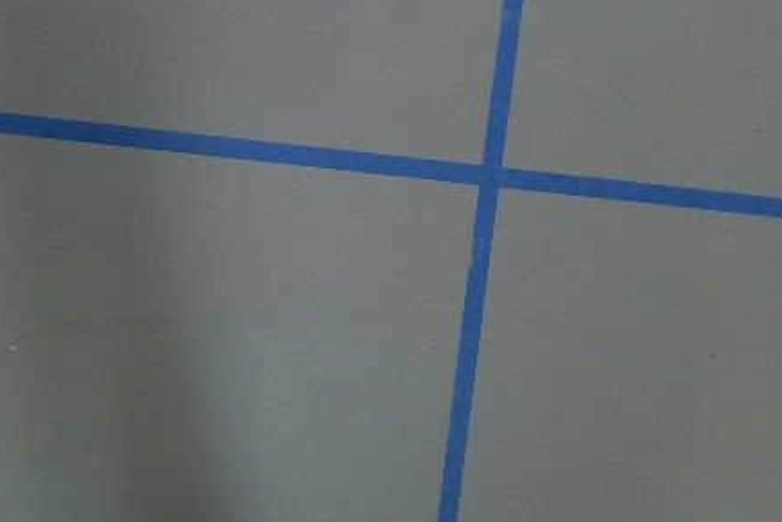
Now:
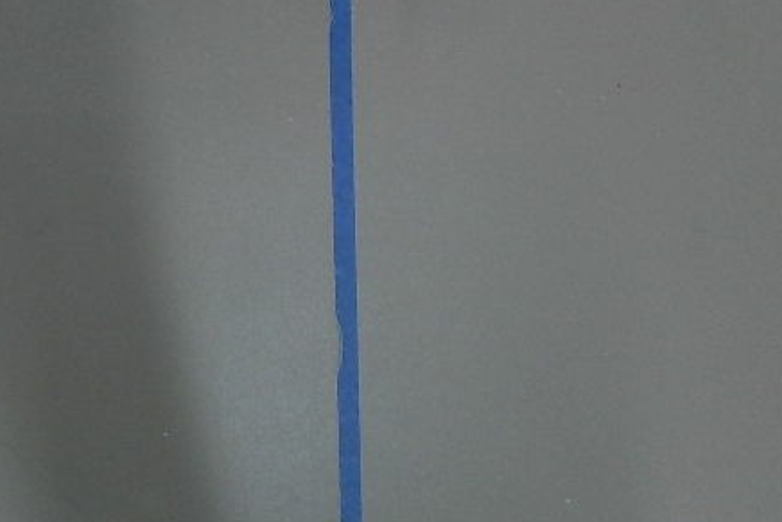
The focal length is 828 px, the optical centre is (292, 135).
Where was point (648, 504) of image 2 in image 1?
out of view
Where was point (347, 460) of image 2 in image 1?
out of view
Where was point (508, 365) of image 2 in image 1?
out of view
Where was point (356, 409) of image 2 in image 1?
out of view
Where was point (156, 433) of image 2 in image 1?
out of view
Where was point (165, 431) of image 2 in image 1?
out of view
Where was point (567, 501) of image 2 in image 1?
out of view
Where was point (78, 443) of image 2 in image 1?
out of view
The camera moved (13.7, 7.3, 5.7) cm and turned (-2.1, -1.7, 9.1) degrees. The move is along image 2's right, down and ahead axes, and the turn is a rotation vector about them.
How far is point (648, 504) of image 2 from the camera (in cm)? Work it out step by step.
In image 1: out of view, so can't triangulate
Depth ≈ 37.8 cm
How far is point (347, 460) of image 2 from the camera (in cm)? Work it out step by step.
In image 1: out of view, so can't triangulate
Depth ≈ 37.1 cm
